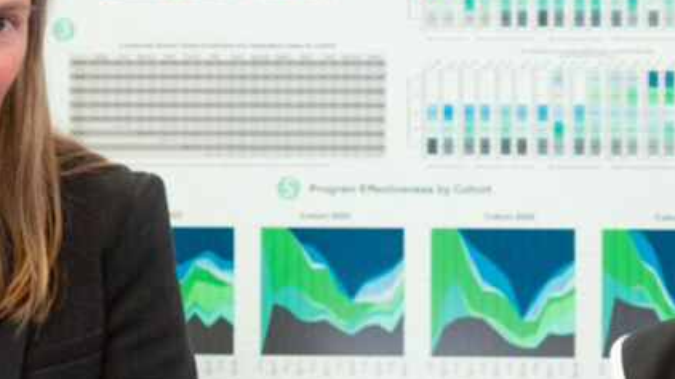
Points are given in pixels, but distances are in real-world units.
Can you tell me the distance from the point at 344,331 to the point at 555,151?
0.40m

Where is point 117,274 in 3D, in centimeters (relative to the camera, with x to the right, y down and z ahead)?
(-27, 10, 461)

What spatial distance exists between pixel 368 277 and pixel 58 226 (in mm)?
874

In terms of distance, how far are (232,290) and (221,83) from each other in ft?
0.97

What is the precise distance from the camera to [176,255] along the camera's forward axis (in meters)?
5.38

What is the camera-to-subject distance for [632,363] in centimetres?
465

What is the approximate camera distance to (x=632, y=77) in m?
5.31

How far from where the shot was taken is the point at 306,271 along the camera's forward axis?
5348 mm

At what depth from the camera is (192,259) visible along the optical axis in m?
5.35

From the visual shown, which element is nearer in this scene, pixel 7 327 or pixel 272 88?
pixel 7 327

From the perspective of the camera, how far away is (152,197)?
4692 mm

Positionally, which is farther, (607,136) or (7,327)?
(607,136)

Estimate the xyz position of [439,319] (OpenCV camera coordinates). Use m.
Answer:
(0.15, 0.19, 5.35)

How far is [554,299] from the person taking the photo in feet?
17.5

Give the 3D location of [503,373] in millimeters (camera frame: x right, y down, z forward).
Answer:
(236, 262, 5332)

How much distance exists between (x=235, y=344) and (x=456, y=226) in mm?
358

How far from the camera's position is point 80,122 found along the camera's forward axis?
5.40 meters

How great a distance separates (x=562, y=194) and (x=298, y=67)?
1.37 feet

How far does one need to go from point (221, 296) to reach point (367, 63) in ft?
1.29

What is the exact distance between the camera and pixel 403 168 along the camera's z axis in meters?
5.34
